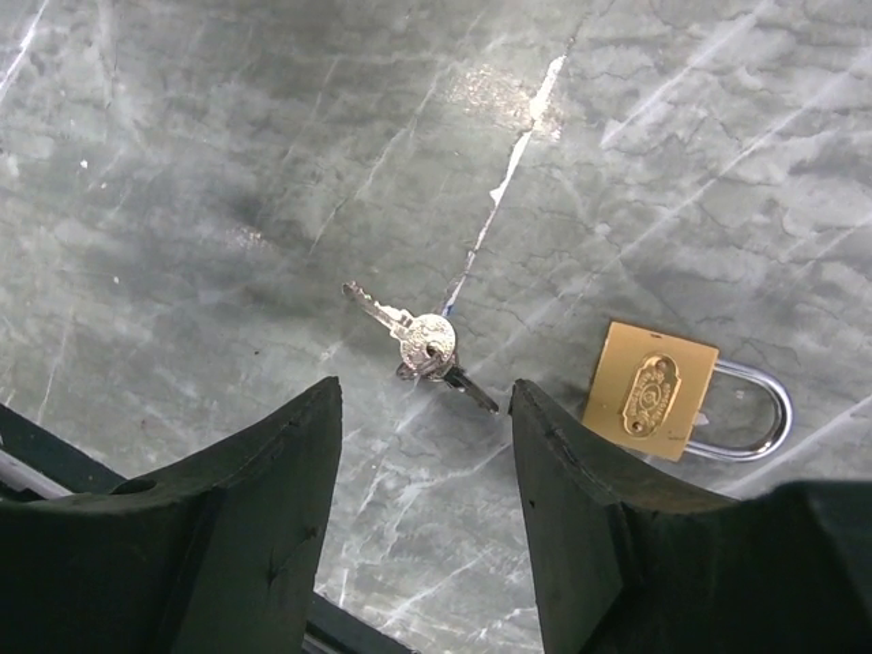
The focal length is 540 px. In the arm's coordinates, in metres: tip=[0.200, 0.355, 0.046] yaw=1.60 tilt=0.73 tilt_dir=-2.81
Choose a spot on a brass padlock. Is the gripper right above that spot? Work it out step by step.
Brass padlock: pixel (651, 378)
Where the gripper would land: (457, 361)
Error right in the image: about 0.060 m
Error up in the image: about 0.001 m
Image right, in the arm's axes = (cos(yaw), sin(yaw)) = (cos(1.60), sin(1.60)) = (-0.029, 1.000)
Image up, in the arm's axes = (-sin(yaw), cos(yaw)) = (-1.000, -0.029)
Move = error right * image right + error up * image up = 0.060 * (-0.029, 1.000) + 0.001 * (-1.000, -0.029) = (-0.003, 0.060) m
New position = tip + move = (0.200, 0.355) + (-0.003, 0.060) = (0.197, 0.415) m
Length of the move = sqrt((-0.003)^2 + 0.060^2) = 0.060 m
Lined up (within 0.02 m)? 0.060 >= 0.02, so no
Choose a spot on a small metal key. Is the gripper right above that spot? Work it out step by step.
Small metal key: pixel (428, 339)
Where the gripper would land: (457, 361)
Error right in the image: about -0.011 m
Error up in the image: about 0.006 m
Image right, in the arm's axes = (cos(yaw), sin(yaw)) = (cos(1.60), sin(1.60)) = (-0.029, 1.000)
Image up, in the arm's axes = (-sin(yaw), cos(yaw)) = (-1.000, -0.029)
Move = error right * image right + error up * image up = -0.011 * (-0.029, 1.000) + 0.006 * (-1.000, -0.029) = (-0.006, -0.011) m
New position = tip + move = (0.200, 0.355) + (-0.006, -0.011) = (0.194, 0.344) m
Length of the move = sqrt((-0.006)^2 + (-0.011)^2) = 0.013 m
Lined up (within 0.02 m)? 0.013 < 0.02, so yes
